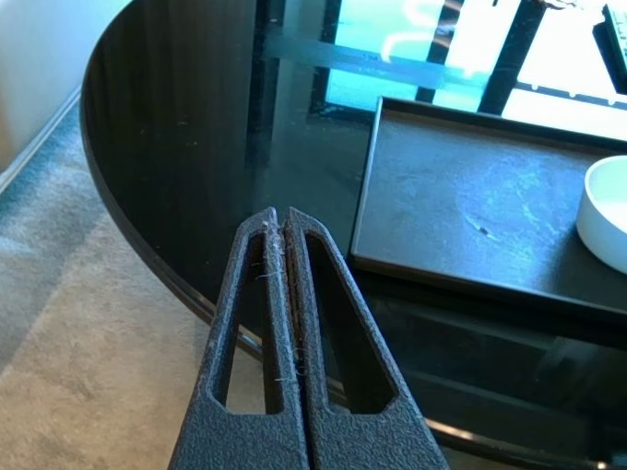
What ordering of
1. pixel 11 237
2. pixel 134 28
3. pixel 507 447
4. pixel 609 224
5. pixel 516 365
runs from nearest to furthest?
pixel 507 447, pixel 516 365, pixel 609 224, pixel 134 28, pixel 11 237

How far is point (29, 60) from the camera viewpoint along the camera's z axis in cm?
96.0

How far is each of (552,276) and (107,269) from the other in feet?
2.496

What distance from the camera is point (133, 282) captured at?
102.4 cm

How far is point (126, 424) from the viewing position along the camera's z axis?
83.4cm

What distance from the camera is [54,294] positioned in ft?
3.224

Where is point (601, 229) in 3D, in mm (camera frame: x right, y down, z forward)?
(229, -3, 524)

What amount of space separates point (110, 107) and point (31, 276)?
1.725ft

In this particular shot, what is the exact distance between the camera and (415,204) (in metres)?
0.567

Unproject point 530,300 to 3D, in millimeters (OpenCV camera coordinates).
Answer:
(165, 52, 493)

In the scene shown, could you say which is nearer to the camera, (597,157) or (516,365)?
(516,365)

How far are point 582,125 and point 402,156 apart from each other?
0.232m

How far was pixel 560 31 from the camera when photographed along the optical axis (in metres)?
0.874

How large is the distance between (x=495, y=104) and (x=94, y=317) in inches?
26.66

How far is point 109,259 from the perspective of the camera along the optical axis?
105.5 cm

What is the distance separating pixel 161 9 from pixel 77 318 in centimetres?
50.4

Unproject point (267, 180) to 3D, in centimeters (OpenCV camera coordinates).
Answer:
(-4.5, -5.1, 57.0)

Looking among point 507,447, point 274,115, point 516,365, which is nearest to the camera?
point 507,447

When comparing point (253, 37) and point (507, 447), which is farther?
point (253, 37)

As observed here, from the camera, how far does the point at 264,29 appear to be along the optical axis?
2.551ft

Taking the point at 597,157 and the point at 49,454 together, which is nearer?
the point at 597,157

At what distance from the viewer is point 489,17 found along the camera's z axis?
0.890m

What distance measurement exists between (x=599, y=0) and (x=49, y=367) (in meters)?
0.983
